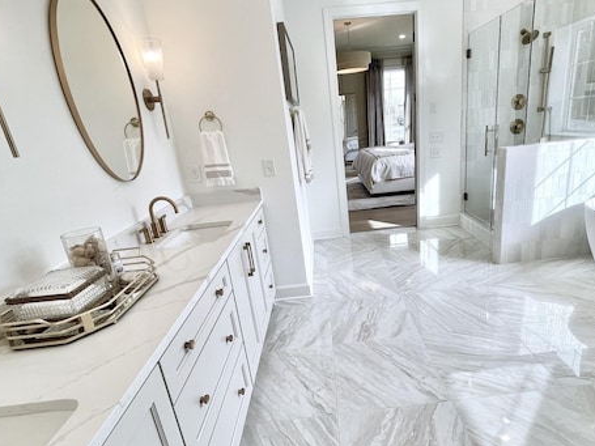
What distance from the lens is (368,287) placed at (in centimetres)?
297

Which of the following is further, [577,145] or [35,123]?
[577,145]

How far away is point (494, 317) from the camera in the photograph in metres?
2.27

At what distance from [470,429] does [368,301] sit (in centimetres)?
131

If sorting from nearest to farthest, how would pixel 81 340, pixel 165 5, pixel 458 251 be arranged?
1. pixel 81 340
2. pixel 165 5
3. pixel 458 251

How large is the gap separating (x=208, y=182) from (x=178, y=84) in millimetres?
672

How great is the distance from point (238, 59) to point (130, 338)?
202 centimetres

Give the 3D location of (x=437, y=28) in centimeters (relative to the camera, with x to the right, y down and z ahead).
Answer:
(151, -207, 374)

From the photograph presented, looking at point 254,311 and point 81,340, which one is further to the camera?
point 254,311

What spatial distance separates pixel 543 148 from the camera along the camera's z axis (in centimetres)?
278

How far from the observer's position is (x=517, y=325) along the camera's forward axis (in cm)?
215

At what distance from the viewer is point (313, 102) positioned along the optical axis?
158 inches

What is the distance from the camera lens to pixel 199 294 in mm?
1267

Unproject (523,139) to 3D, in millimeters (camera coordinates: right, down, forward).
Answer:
(2312, -849, 3395)

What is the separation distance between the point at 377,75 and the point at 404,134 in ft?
5.09

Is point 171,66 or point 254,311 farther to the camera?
point 171,66

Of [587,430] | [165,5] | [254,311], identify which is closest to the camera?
[587,430]

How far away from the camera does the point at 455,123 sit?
3983 millimetres

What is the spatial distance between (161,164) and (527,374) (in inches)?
98.8

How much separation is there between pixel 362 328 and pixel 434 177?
97.6 inches

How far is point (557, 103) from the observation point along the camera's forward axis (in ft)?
11.3

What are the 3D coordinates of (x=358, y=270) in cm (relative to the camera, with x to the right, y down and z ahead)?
(61, 46, 333)

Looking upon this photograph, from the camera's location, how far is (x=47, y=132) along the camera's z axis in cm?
154
